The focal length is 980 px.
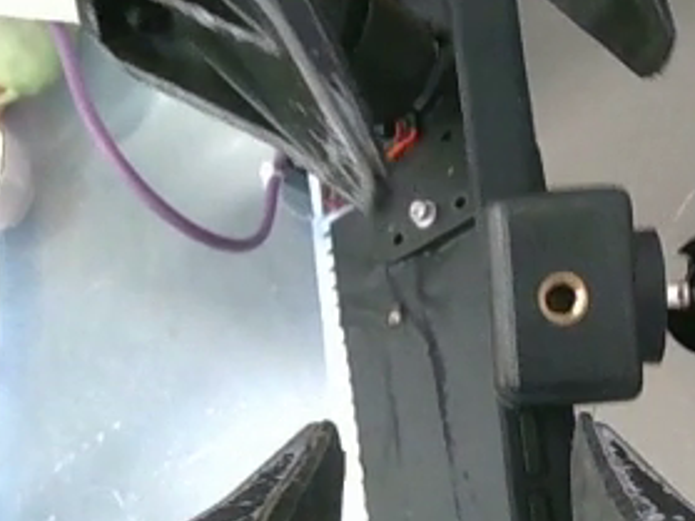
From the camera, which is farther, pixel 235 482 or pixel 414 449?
pixel 235 482

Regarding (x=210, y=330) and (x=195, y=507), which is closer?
(x=195, y=507)

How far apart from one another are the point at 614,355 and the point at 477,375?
0.954 feet

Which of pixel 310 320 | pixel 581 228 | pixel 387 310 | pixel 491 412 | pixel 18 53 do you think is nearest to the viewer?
pixel 581 228

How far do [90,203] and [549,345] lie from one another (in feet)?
2.06

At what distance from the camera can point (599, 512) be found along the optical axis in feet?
0.36

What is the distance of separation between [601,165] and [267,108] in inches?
9.94

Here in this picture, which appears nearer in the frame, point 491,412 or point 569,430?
point 569,430

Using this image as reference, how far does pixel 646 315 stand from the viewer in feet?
0.51

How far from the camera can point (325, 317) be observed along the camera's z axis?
1.709 feet

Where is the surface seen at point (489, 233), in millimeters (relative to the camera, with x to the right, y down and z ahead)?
(23, -4, 157)

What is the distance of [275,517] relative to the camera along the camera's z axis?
0.10m

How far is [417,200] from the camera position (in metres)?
0.49

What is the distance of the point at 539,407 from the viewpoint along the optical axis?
0.16 metres

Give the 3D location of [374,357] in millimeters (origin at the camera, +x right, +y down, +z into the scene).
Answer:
(14, 48, 484)

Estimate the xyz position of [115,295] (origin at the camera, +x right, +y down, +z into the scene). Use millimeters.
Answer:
(-152, 24, 676)

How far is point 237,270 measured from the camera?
1.934 ft

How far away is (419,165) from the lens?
0.49 meters

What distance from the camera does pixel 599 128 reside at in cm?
43.3

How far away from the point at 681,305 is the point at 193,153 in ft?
1.67

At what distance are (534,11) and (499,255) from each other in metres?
0.36

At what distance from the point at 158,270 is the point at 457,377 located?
0.885 ft

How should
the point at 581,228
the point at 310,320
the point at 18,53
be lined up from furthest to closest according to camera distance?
1. the point at 18,53
2. the point at 310,320
3. the point at 581,228
